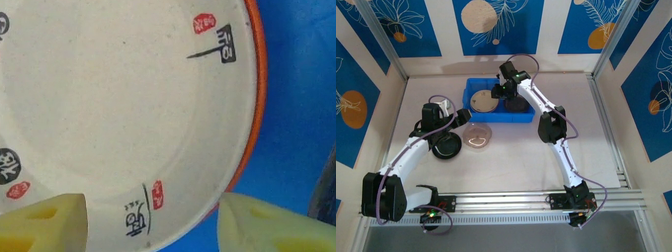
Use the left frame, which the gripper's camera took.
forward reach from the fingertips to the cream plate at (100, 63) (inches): 3
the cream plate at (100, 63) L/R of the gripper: left
